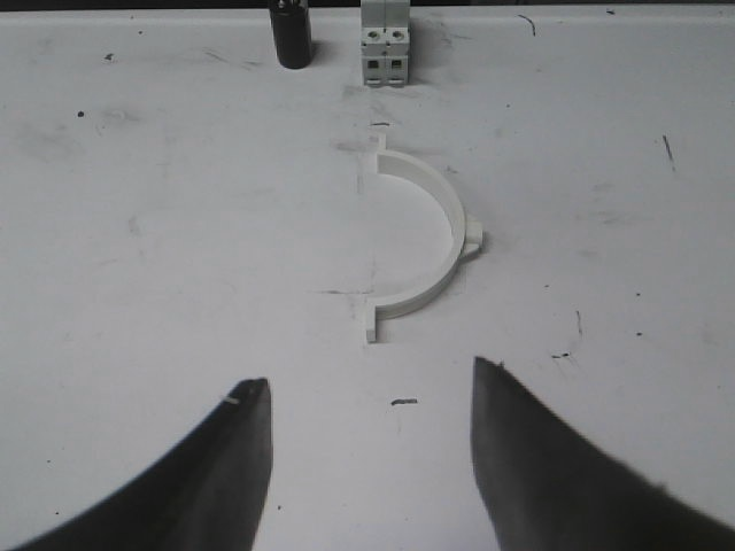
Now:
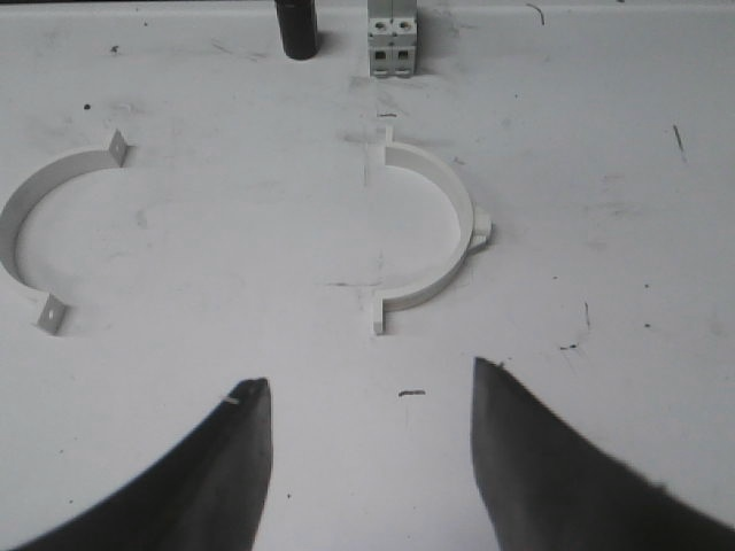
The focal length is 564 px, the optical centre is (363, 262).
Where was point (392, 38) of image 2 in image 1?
[385, 47]
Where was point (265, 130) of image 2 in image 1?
[259, 138]
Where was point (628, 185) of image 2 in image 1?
[620, 194]
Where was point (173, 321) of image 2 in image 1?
[165, 329]
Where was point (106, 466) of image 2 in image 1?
[95, 476]
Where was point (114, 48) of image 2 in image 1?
[108, 56]
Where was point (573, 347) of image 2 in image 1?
[566, 355]
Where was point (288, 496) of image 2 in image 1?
[279, 507]
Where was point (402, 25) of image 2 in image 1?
[395, 35]
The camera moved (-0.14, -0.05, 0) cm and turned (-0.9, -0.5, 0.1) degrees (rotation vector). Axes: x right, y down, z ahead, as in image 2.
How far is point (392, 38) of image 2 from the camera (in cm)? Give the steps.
In image 1: (385, 47)
Lens distortion: small
With the camera's turn undone = (385, 47) rotated by (0.9, 0.5, -0.1) degrees = (390, 37)
Disparity in x = 390 − 392 = -2 px, too small to triangulate
Estimated depth ≈ 41.5 cm
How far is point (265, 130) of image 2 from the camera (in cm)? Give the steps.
In image 1: (259, 138)
Lens distortion: small
With the camera's turn undone = (259, 138) rotated by (0.9, 0.5, -0.1) degrees = (263, 129)
Disparity in x = 263 − 265 = -2 px, too small to triangulate
Estimated depth ≈ 42.7 cm
